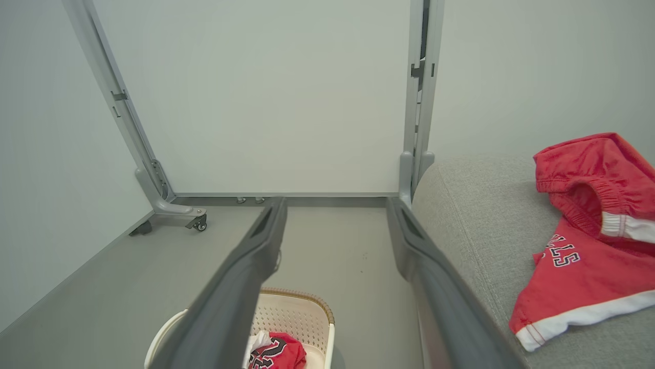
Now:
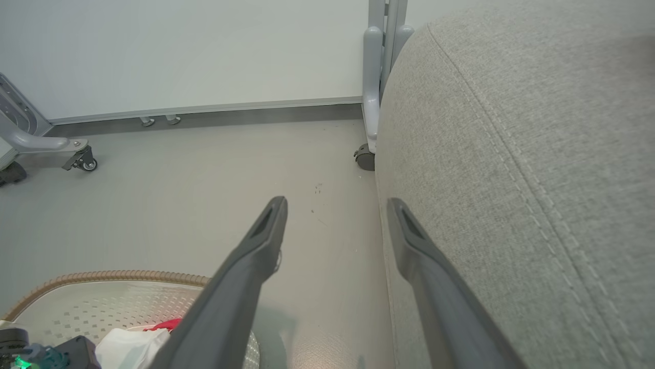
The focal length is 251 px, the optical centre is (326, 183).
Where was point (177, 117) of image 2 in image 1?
[262, 198]
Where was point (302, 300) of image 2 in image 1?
[355, 332]
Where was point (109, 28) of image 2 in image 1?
[241, 143]
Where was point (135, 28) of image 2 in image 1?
[257, 144]
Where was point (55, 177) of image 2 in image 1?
[174, 232]
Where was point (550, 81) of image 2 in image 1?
[479, 201]
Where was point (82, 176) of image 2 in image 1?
[194, 234]
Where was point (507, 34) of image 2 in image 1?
[469, 177]
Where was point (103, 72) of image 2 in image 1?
[226, 167]
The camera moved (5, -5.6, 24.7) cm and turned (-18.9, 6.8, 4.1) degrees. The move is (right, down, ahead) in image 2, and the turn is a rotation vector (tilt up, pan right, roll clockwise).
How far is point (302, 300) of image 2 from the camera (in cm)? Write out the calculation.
Same point in image 1: (355, 332)
Lens distortion: small
Without the rotation = (355, 332) rotated by (18.9, -6.8, -4.1) degrees = (330, 234)
Shift in y = 234 - 300 = -66 px
Pixels from centre = 234 - 183 = 51 px
Depth = (focal length * move down - pixels from centre * move ahead) / shift = (251 * (-5.6) - 51 * 24.7) / (-66) = (-1405.6 - 1259.7) / (-66) = -2665.3 / (-66) = 40.4 cm
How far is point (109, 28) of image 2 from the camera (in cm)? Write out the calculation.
Same point in image 1: (241, 143)
Lens distortion: too large to triangulate
Depth: about 53.6 cm
